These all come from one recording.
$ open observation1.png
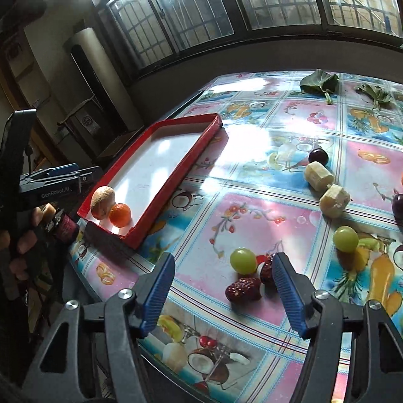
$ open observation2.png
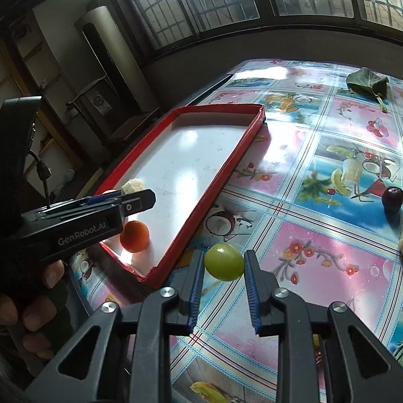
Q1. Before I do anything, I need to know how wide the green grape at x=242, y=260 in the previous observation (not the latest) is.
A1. about 2.4 cm

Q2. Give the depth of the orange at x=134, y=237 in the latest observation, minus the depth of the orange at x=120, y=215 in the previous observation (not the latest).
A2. -6.3 cm

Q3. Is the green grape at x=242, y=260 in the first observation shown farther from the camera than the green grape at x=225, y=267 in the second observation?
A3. yes

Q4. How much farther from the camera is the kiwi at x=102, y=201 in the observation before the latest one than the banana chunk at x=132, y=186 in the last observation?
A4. 10.9 cm

